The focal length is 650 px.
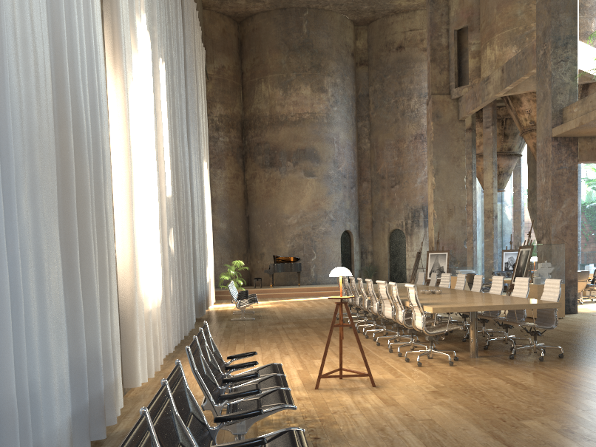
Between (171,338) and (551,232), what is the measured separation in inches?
350

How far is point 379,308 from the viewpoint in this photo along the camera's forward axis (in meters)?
11.7

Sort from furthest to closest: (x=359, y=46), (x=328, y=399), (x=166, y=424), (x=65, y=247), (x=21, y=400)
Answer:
(x=359, y=46) → (x=328, y=399) → (x=65, y=247) → (x=21, y=400) → (x=166, y=424)

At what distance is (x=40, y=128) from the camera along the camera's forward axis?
3962 mm

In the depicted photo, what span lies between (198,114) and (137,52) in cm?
1073

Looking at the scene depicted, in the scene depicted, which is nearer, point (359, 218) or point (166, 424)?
point (166, 424)

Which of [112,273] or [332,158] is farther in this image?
[332,158]

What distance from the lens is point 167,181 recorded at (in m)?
10.1

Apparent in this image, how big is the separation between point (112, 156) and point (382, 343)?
5348 millimetres

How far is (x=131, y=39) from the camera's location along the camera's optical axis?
760 cm

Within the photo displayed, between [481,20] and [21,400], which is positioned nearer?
[21,400]

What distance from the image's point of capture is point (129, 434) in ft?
6.69

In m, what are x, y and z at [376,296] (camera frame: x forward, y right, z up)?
(10.88, 1.33, -1.23)

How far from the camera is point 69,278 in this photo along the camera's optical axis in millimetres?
4371

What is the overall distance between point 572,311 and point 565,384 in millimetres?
8298

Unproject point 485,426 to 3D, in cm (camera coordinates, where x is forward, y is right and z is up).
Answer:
(496, 149, -160)

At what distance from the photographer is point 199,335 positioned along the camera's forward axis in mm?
4986

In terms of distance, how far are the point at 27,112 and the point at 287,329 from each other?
9.48 m

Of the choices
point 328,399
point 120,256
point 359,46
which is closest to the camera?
point 328,399

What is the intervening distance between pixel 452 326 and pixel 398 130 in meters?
21.1

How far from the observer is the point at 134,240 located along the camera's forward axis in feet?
22.7

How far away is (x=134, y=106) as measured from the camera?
7.31 m

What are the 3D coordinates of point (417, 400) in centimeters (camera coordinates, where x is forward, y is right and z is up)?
(598, 113, -167)
